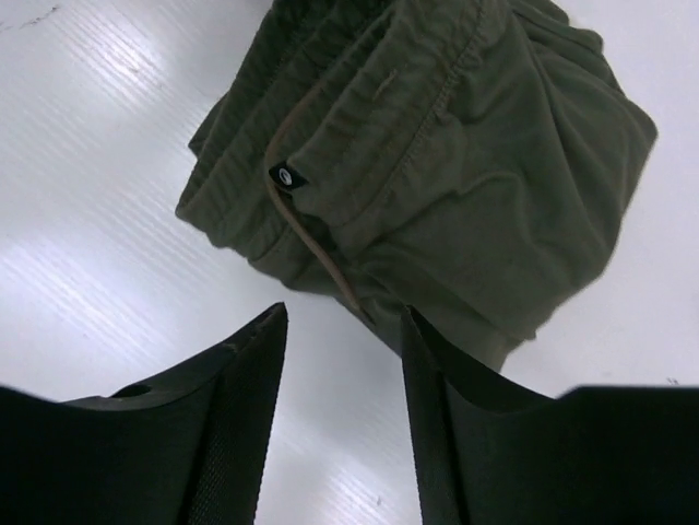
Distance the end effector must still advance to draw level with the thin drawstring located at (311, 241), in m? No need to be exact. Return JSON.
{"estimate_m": 0.07}
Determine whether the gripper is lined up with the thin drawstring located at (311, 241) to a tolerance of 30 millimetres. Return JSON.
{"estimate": false}
